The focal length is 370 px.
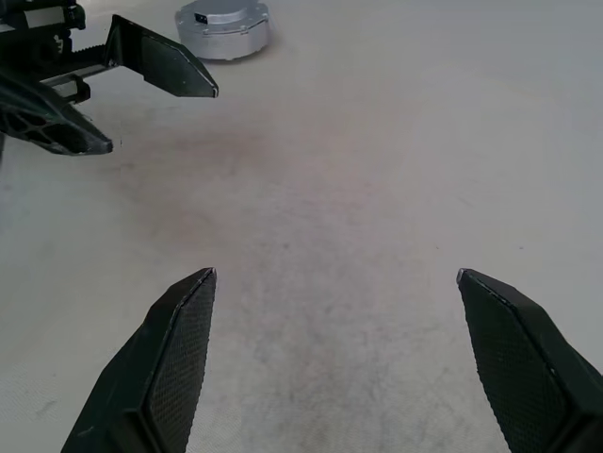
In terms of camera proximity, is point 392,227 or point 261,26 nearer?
point 392,227

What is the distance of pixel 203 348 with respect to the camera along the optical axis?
89mm

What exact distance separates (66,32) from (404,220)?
8.00 inches

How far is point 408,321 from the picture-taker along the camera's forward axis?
0.580ft

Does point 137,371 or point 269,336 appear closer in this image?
point 137,371

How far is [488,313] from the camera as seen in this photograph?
0.286 feet

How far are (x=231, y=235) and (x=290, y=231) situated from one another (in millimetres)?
34

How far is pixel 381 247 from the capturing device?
0.21 meters

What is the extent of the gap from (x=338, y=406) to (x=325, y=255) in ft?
0.26

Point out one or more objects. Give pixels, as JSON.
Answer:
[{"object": "pale silver lid", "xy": [222, 13]}]

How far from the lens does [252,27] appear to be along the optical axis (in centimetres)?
35.5

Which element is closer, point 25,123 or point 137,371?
point 137,371

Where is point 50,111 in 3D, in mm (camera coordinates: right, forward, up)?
(-86, 128, 40)

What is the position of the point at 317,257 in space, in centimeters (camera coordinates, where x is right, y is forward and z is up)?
(1.1, 20.4, -1.7)

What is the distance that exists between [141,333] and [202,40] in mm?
350

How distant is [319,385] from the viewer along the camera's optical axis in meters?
0.16

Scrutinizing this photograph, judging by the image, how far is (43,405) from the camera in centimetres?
15.3

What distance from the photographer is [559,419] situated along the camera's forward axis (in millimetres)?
62
